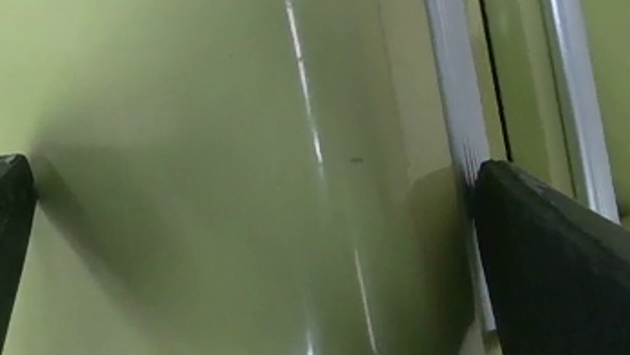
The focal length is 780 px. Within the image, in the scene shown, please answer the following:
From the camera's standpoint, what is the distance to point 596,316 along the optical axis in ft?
0.332

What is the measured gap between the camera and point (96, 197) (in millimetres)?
134

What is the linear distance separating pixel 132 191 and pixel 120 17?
1.15 inches

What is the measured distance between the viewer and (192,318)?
128 mm

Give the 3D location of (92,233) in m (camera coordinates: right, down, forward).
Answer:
(-0.039, 0.010, 0.136)

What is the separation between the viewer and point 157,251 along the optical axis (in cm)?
12.9

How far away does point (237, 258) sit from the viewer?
12.2 cm

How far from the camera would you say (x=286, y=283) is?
0.387ft

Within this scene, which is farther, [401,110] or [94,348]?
[94,348]

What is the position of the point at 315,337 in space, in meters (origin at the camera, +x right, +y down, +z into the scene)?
(0.000, 0.023, 0.118)

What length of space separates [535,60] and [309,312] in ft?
0.307

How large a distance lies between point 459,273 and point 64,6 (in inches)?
3.18

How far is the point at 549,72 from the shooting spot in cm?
18.2

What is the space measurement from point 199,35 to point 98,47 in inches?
0.86

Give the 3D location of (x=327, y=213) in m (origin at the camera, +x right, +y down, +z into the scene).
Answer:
(0.001, 0.005, 0.113)

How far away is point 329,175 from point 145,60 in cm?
3.6

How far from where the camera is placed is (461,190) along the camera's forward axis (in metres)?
0.137

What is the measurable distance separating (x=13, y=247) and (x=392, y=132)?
71 millimetres

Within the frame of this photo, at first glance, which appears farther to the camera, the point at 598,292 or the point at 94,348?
the point at 94,348

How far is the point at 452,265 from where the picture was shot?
13.1cm
